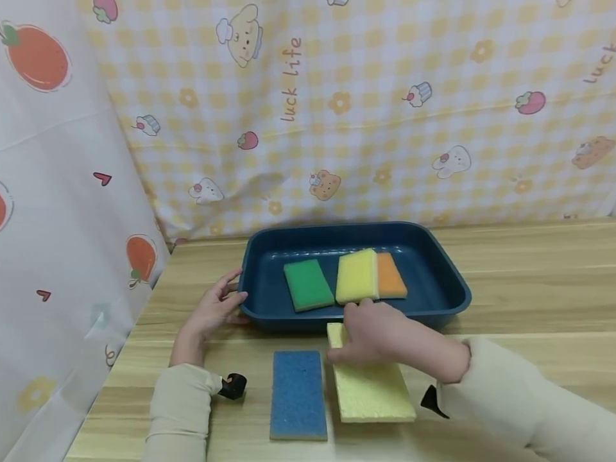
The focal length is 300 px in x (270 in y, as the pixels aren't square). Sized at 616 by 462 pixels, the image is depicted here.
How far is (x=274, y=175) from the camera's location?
0.607 meters

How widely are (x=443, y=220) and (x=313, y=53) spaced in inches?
18.24

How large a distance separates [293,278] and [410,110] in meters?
0.386

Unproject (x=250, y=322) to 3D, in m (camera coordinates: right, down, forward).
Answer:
(-0.098, 0.171, 0.498)

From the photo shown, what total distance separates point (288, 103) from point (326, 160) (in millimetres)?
137

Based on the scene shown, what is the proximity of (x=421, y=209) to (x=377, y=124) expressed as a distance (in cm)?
23.8

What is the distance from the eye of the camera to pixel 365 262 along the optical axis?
56.2 cm

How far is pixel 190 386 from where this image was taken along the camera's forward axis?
0.347 metres

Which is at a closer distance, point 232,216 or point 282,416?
point 282,416

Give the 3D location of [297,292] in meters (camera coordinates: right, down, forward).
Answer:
(-0.019, 0.122, 0.540)

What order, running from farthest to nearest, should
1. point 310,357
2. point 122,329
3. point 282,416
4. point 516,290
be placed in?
point 516,290 → point 122,329 → point 310,357 → point 282,416

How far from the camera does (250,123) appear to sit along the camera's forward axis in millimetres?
526

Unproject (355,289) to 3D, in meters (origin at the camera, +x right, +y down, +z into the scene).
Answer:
(0.079, 0.112, 0.523)

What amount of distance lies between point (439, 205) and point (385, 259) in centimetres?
20.3

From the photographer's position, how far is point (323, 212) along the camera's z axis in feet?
2.099

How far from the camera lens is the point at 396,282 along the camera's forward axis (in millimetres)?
529

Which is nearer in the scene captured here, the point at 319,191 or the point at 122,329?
the point at 122,329

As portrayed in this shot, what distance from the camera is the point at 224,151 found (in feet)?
1.768

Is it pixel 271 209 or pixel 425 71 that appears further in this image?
pixel 271 209

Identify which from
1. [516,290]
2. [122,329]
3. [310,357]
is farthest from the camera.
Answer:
[516,290]

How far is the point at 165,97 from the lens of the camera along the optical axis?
480 mm

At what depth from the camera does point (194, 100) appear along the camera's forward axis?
47.4cm

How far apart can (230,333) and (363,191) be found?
0.390 metres
